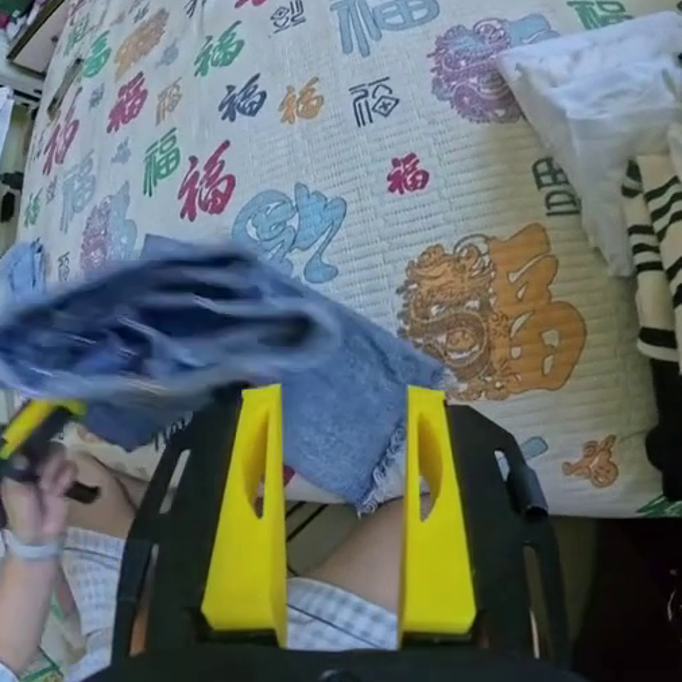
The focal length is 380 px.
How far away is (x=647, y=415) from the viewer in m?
0.334

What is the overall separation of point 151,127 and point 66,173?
382 millimetres

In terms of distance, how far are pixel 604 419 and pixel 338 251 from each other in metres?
0.379

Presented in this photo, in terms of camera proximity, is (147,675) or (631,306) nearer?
(147,675)

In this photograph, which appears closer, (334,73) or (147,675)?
(147,675)

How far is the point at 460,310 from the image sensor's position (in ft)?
1.383

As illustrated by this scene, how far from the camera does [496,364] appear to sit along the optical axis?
0.402 meters

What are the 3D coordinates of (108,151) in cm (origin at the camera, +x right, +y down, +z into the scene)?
(-52.7, -45.3, 73.2)

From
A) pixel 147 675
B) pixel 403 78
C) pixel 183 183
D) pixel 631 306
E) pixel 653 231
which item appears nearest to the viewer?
pixel 147 675

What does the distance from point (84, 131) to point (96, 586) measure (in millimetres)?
1076

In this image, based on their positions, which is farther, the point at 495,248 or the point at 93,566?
the point at 93,566

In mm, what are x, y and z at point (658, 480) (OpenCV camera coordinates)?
(373, 147, 326)

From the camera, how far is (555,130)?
31.0 centimetres

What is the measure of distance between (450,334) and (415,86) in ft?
1.106

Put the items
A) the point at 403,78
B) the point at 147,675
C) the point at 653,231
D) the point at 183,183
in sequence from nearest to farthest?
the point at 147,675
the point at 653,231
the point at 403,78
the point at 183,183

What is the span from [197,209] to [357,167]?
0.907 ft

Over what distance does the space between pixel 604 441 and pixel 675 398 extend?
10.8cm

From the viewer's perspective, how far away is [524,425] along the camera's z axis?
387 mm

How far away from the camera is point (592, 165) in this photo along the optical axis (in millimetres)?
284

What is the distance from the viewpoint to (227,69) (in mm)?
585

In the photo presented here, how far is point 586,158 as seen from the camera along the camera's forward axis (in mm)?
283

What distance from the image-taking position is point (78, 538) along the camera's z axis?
573mm

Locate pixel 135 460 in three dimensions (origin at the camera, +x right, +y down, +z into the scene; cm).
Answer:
(-40.1, 21.8, 64.5)
